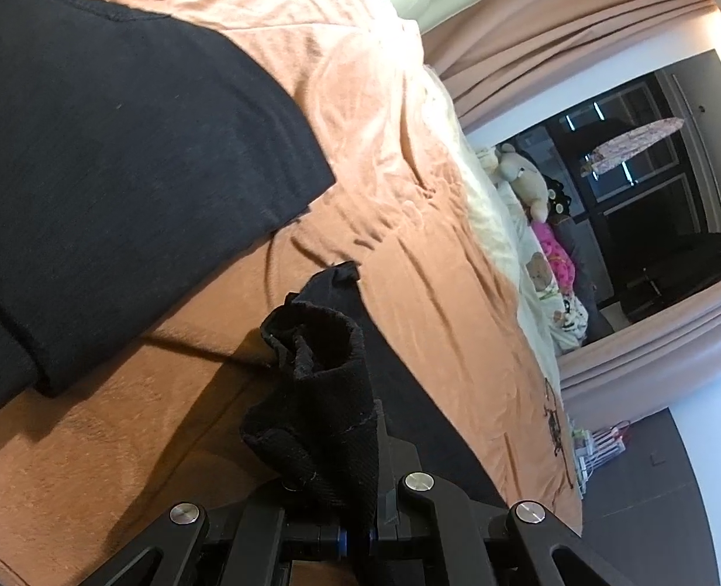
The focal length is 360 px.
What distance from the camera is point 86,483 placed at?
0.086 m

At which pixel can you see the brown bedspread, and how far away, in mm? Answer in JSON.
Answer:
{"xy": [409, 156], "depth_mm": 638}

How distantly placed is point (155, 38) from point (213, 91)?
7.0 cm

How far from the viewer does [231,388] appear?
169mm

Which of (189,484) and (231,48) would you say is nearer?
(189,484)

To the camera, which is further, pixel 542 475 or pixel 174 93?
pixel 542 475

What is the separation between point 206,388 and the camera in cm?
15.6

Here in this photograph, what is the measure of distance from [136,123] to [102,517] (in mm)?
175

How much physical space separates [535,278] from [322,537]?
1.751 meters

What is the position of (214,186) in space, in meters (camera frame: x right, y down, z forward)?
(-0.078, -0.059, 0.178)

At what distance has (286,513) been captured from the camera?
0.223 feet

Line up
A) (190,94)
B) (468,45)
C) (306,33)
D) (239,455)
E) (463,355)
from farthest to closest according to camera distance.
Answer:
(468,45), (463,355), (306,33), (190,94), (239,455)

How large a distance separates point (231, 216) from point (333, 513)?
15.8 cm

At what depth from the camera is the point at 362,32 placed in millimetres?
418

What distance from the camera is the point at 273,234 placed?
258 mm

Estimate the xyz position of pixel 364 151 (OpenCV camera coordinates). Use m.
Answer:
(0.006, -0.202, 0.485)

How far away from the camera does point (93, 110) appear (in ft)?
0.383

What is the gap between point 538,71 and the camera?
45.14 inches
